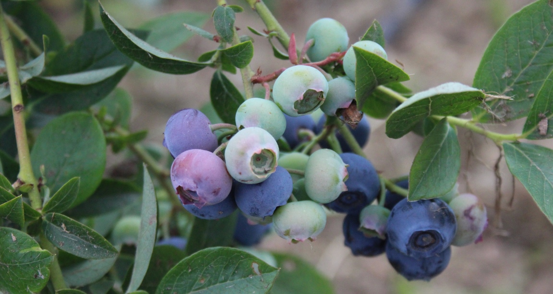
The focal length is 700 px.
From the image, estimate how long the blueberry cluster at (x=316, y=173) really is. Answer: 7.4 centimeters
Measure the width of the blueberry at (x=421, y=227) from the image. Answer: 1.7 centimeters
Please work out how wide the unripe green blueberry at (x=325, y=175) is. Answer: 1.2 centimeters
